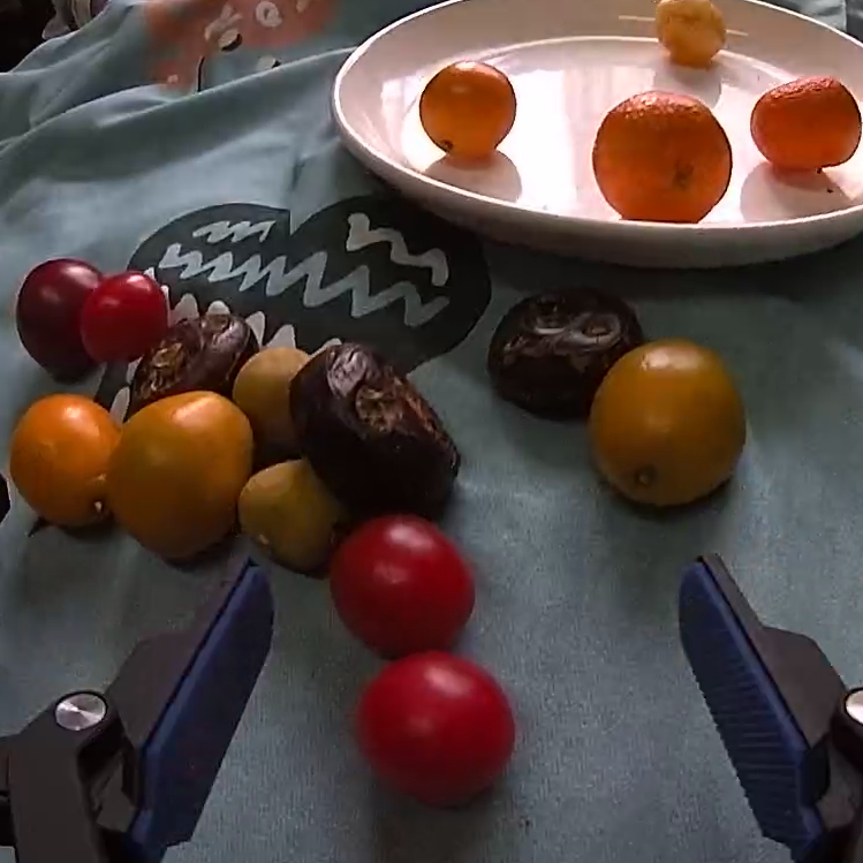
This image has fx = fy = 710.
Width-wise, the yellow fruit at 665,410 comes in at 35 mm.
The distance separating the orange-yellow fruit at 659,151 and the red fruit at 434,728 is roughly 168 mm.
